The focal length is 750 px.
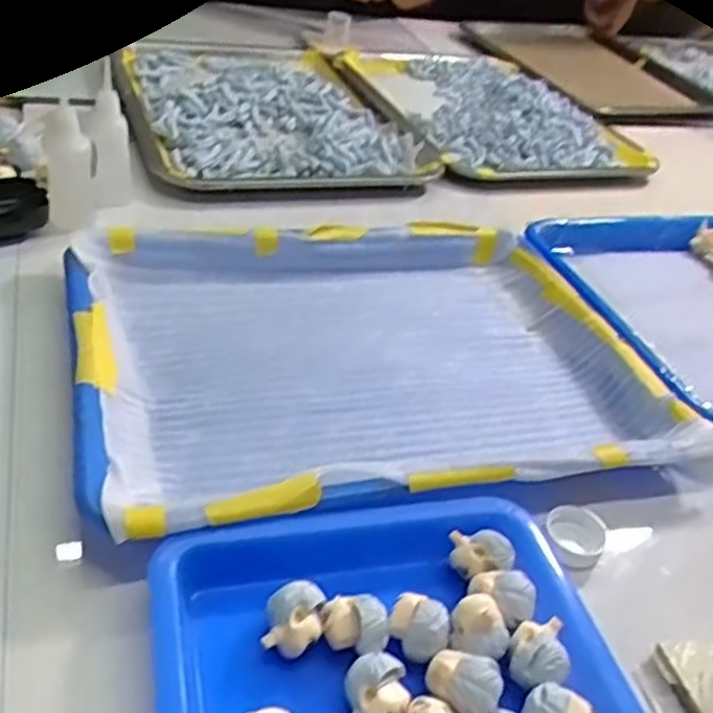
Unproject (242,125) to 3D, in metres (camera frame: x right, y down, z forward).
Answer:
(-0.110, -0.221, 0.718)

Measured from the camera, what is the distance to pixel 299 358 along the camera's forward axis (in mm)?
452

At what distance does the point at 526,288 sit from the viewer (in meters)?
0.543

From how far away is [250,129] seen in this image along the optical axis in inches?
28.36

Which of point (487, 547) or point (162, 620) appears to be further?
point (487, 547)

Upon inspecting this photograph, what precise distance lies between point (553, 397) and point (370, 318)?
0.128 metres

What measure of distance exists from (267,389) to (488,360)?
149mm

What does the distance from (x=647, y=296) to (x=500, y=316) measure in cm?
16.4

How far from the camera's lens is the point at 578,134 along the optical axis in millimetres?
795

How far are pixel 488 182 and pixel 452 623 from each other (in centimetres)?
49.6

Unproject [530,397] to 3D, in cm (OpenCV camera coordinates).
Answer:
(10.7, 2.5, 46.1)

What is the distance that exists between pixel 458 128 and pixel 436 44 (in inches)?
15.15

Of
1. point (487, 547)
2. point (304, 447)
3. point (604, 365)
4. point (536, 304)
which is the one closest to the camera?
point (487, 547)

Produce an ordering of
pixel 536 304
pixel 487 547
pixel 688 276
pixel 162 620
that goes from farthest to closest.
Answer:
1. pixel 688 276
2. pixel 536 304
3. pixel 487 547
4. pixel 162 620

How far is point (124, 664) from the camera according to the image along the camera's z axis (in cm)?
29.2

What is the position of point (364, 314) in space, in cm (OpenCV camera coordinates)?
(0.5, -2.8, 50.2)

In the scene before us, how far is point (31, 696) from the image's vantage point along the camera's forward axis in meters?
0.277

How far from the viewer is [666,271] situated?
1.997ft

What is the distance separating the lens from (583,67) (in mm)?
1052

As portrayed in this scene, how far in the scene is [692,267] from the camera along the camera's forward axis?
625mm

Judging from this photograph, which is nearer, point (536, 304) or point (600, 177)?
point (536, 304)

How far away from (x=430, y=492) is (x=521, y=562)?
0.051 m

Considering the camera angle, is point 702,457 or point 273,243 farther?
point 273,243
